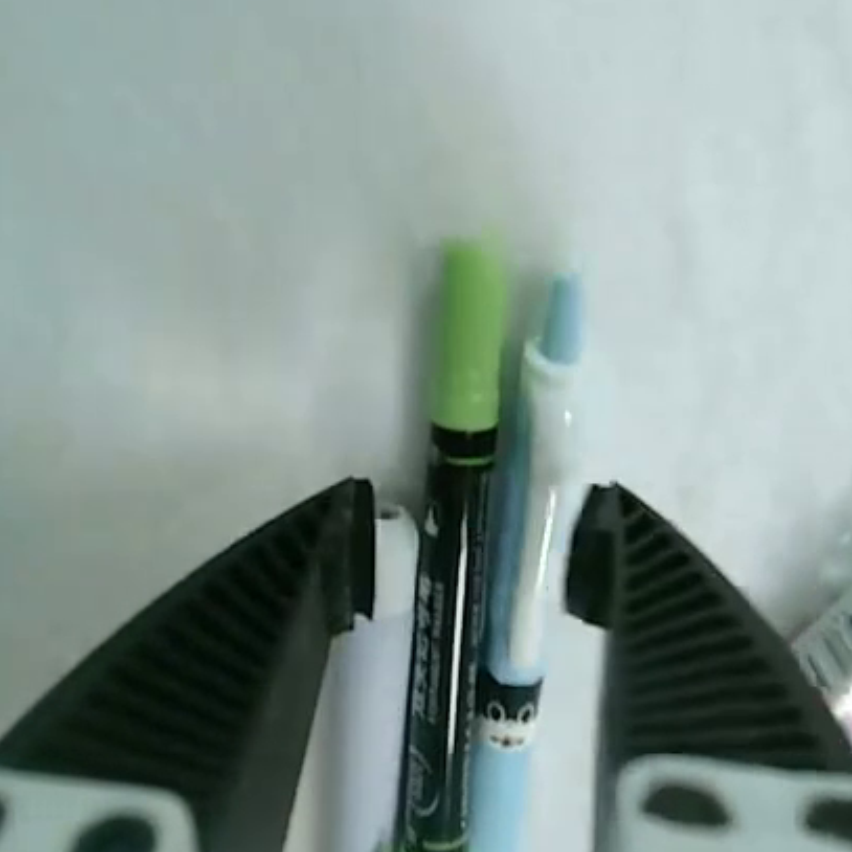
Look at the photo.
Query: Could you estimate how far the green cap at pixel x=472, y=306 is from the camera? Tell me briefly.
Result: Roughly 147 mm from the viewpoint.
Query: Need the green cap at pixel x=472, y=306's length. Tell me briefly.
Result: Approximately 30 mm.
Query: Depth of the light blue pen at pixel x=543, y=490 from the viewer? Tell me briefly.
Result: Close to 157 mm.
